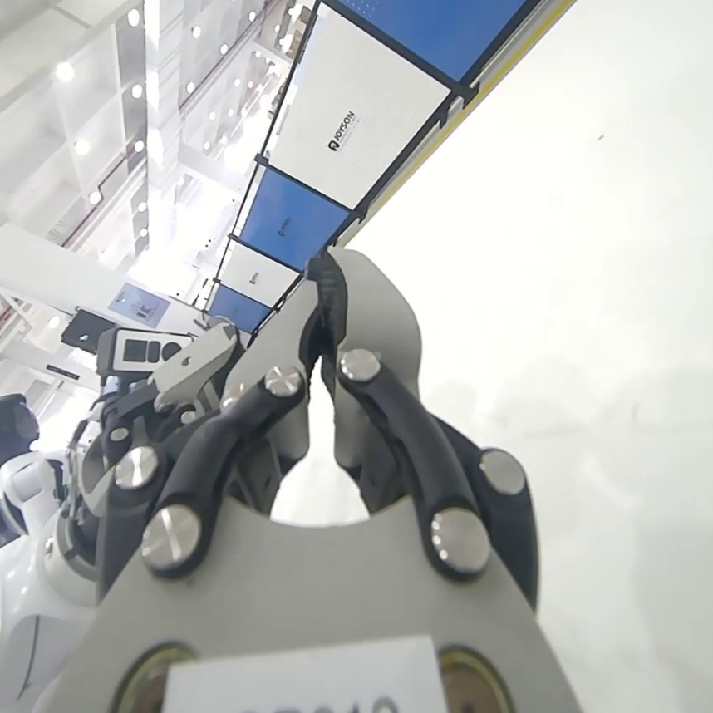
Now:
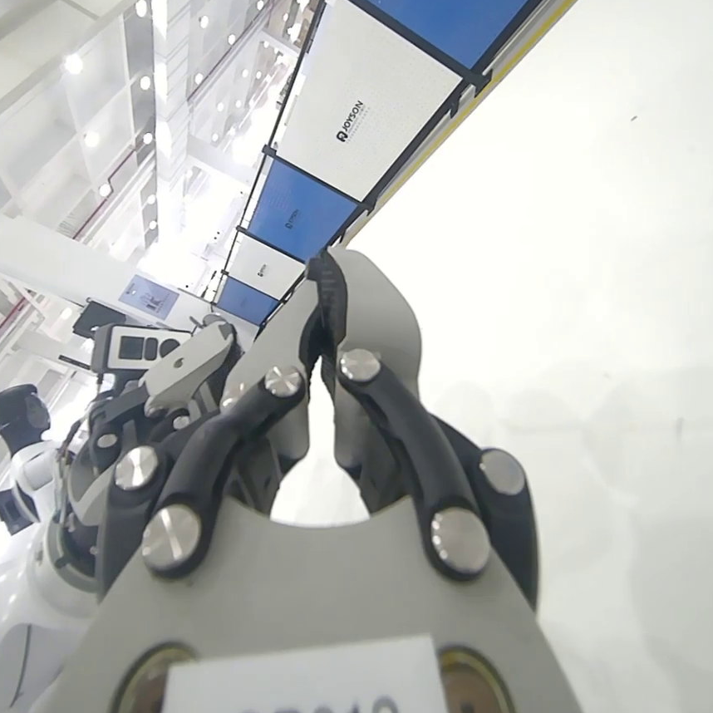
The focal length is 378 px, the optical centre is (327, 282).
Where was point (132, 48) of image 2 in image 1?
[124, 57]
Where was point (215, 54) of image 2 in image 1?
[207, 63]
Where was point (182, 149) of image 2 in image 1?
[173, 156]
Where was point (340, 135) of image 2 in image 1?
[331, 145]
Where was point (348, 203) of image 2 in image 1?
[340, 211]
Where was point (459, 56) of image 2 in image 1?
[447, 69]
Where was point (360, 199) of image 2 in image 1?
[351, 207]
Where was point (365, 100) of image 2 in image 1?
[356, 110]
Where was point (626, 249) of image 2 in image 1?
[604, 251]
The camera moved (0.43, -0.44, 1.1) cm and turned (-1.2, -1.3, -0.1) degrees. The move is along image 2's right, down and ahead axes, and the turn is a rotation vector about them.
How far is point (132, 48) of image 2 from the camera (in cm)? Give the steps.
In image 1: (124, 57)
Lens distortion: small
Without the rotation = (124, 57) rotated by (1.2, 1.3, 0.1) degrees = (133, 49)
Shift in x = 133 - 132 = 1 px, too small to triangulate
Depth by eye ≈ 679.5 cm
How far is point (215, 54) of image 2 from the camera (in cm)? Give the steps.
In image 1: (207, 63)
Lens distortion: small
Without the rotation = (207, 63) rotated by (1.2, 1.3, 0.1) degrees = (215, 54)
Shift in x = 215 - 215 = 0 px, too small to triangulate
Depth by eye ≈ 736.5 cm
